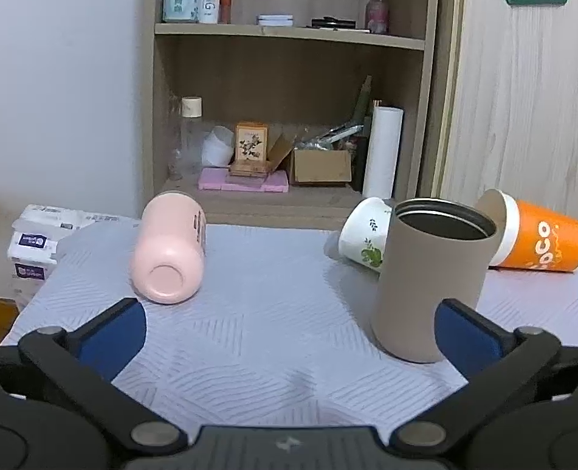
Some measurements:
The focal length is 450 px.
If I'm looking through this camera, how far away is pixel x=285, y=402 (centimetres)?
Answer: 26.8cm
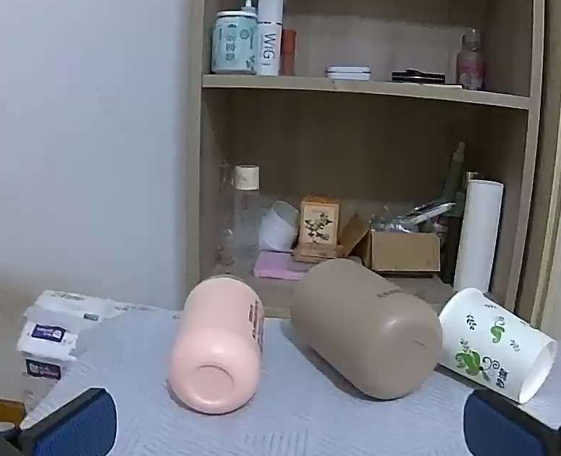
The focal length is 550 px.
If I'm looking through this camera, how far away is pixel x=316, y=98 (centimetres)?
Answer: 97.6cm
